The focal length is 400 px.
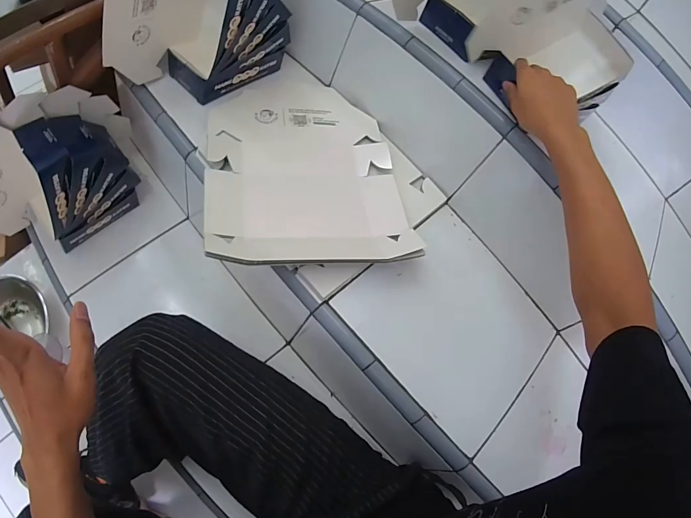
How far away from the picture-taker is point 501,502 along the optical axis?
0.819 feet

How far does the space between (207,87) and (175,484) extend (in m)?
0.754

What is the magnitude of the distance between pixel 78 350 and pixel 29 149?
387 mm

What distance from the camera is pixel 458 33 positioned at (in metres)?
0.526

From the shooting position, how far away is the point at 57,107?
19.03 inches

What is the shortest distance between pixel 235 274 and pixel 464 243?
1.309 ft

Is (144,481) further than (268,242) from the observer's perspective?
Yes

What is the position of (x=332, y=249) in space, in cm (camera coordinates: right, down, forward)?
(-1.7, -1.2, 52.1)

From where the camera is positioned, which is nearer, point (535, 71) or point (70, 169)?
point (535, 71)

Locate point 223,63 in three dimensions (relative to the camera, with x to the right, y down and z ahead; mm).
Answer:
(-185, -303, 549)

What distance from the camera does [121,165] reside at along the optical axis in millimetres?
571

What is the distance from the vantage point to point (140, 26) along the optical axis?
48.3 centimetres

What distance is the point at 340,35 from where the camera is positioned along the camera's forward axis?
24.05 inches

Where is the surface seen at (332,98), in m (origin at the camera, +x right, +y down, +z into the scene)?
(-0.021, -0.281, 0.670)

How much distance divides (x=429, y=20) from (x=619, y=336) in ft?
1.702

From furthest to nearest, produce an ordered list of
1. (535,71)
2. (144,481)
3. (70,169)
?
(144,481) → (70,169) → (535,71)

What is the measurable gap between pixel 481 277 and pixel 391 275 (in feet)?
0.558

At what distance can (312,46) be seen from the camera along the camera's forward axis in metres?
0.674

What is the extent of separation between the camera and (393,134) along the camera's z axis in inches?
26.28

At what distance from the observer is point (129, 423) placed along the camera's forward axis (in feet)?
1.328

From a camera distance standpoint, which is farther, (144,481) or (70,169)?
(144,481)

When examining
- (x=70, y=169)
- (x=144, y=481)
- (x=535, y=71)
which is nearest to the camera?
(x=535, y=71)

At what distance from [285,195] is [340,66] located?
0.929 ft
